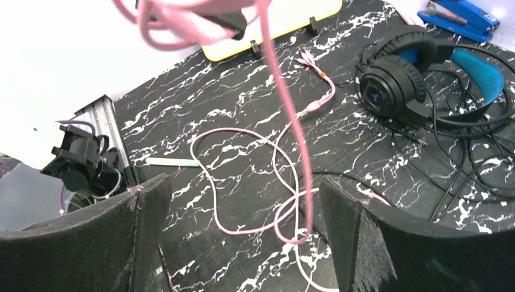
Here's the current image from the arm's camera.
Query: For the longest reach from an image edge to the ear cup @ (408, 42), should the arm enter from the left or right edge?
Result: left
Query: Within the frame, could more equal-width items be lined up side by side to the right of the ear cup than to its left?
Result: no
Query: Swinging the camera right or left would put the black-and-blue headphones farther from the centre of view. Which is it?
Result: left
